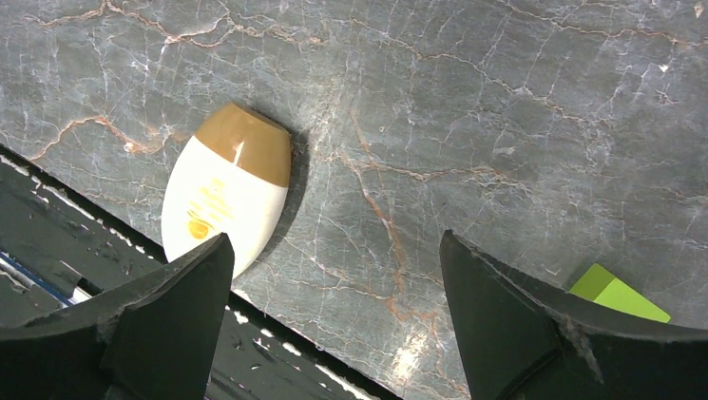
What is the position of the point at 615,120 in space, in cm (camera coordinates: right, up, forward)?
(11.3, 3.4, 17.9)

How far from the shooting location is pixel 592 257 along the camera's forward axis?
0.614 ft

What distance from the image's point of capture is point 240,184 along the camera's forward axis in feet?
0.637

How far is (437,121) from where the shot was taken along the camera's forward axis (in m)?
0.195

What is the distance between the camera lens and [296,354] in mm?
225

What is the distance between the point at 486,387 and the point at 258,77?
0.176 m

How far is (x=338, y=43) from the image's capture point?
0.202 meters

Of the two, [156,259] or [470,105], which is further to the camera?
[156,259]

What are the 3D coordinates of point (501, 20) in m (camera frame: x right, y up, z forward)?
(0.066, 0.081, 0.185)

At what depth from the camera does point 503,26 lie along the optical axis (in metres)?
0.185

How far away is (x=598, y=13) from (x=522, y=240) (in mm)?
103

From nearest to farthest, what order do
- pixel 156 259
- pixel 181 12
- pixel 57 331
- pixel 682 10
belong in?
pixel 57 331, pixel 682 10, pixel 181 12, pixel 156 259

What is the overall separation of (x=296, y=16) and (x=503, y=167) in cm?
12.5

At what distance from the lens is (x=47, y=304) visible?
25.5 centimetres

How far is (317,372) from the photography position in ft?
0.732

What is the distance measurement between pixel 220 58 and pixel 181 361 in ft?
0.548

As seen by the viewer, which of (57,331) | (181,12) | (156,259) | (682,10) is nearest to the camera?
(57,331)

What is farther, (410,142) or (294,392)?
(294,392)

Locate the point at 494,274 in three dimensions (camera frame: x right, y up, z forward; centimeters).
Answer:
(3.4, -1.8, 10.2)

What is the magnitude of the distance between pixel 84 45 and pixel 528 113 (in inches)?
9.76

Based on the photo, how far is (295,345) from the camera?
22.5 cm

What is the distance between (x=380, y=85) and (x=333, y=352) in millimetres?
141

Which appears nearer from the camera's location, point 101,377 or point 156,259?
point 101,377
